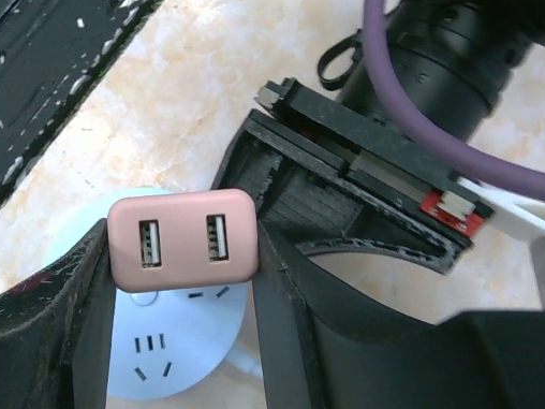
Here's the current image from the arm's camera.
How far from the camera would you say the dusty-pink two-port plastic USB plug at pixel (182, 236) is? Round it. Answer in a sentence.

In this image, the depth of the dusty-pink two-port plastic USB plug at pixel (182, 236) is roughly 12 centimetres.

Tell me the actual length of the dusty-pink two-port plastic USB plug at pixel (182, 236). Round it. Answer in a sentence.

Taking its longest dimension, the dusty-pink two-port plastic USB plug at pixel (182, 236) measures about 4 centimetres.

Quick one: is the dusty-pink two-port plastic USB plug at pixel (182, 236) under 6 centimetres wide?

Yes

